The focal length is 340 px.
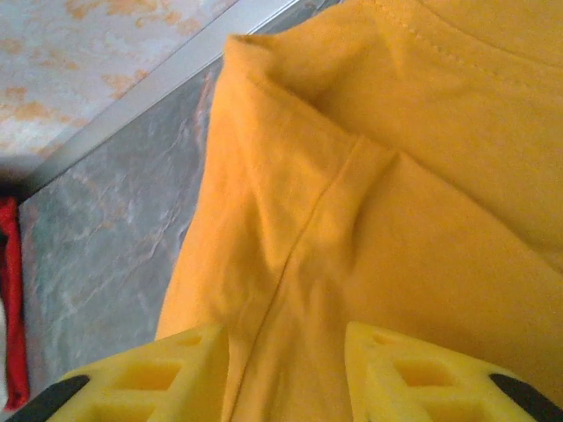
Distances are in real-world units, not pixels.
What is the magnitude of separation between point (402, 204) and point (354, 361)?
0.047 metres

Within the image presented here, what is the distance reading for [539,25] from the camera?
8.5 cm

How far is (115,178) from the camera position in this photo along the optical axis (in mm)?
214

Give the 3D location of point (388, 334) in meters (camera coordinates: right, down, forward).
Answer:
(0.024, 0.029, 0.080)

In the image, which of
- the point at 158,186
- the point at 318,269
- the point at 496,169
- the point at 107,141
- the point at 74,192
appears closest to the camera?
the point at 496,169

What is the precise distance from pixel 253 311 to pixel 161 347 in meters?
0.044

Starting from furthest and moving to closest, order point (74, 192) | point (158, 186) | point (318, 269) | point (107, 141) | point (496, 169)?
point (74, 192) > point (107, 141) > point (158, 186) > point (318, 269) > point (496, 169)

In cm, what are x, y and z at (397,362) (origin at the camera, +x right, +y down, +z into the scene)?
(2.2, 3.1, 6.8)

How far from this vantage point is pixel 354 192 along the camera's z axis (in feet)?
0.342

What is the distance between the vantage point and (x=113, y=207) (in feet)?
0.708

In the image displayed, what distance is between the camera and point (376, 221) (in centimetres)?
10.5

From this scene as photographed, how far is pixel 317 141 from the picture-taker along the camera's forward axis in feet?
0.347

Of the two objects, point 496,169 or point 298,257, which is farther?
point 298,257

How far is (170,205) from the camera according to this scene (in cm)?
18.0

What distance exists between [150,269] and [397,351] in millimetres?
154

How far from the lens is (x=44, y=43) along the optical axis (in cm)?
18.3

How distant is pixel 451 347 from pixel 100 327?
219mm

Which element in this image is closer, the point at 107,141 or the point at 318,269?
the point at 318,269

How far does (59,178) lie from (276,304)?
239 mm

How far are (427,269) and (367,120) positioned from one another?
0.163 feet

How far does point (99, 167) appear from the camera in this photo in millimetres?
228

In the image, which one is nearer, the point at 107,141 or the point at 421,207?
the point at 421,207

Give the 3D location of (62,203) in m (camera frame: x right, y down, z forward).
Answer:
(-0.174, -0.004, 0.266)
